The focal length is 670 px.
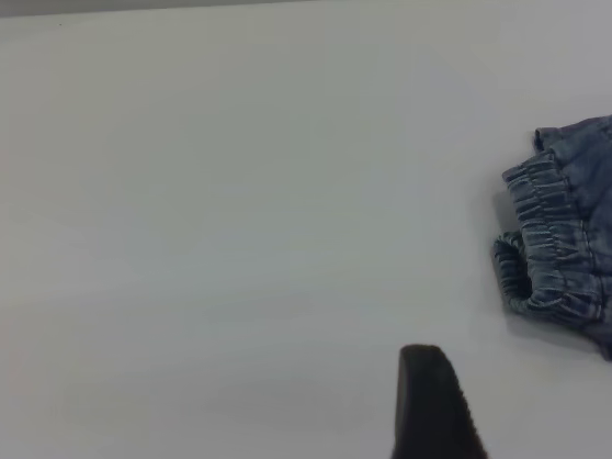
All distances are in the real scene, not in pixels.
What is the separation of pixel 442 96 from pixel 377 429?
326 mm

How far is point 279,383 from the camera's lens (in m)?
0.456

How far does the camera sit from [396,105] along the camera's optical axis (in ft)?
2.029

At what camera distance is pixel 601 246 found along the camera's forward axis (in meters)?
0.479

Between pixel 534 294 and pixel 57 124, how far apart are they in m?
0.423

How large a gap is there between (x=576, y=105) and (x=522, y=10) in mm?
142

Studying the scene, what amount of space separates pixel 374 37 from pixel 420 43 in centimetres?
4.6

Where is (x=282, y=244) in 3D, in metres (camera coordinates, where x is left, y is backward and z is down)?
(0.018, -0.524, 0.012)

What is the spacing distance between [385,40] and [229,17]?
161 mm

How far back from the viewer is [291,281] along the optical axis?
19.84 inches

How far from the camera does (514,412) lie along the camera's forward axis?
45.1 cm

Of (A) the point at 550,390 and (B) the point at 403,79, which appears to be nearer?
(A) the point at 550,390

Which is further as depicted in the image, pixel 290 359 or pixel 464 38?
pixel 464 38

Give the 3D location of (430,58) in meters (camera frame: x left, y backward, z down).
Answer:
(-0.120, -0.659, -0.165)

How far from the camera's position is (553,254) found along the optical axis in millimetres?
479

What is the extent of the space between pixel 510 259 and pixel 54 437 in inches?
13.49

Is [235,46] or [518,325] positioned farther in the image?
[235,46]

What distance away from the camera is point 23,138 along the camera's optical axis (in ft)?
1.929

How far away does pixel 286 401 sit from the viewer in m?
0.448

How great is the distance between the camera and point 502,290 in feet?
1.658

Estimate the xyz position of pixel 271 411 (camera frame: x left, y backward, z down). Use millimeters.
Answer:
(23, -444, 121)
